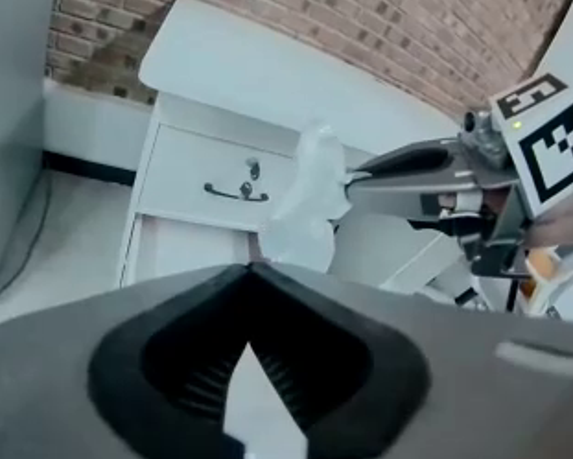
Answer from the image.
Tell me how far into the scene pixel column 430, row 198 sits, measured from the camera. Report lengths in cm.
Estimated at 20.3 centimeters.
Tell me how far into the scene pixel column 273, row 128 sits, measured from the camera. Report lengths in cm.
Estimated at 37.6 centimeters.
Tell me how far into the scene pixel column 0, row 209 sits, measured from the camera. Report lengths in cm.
Estimated at 52.5 centimeters.
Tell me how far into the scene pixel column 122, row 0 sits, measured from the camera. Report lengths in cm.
Estimated at 50.5 centimeters.
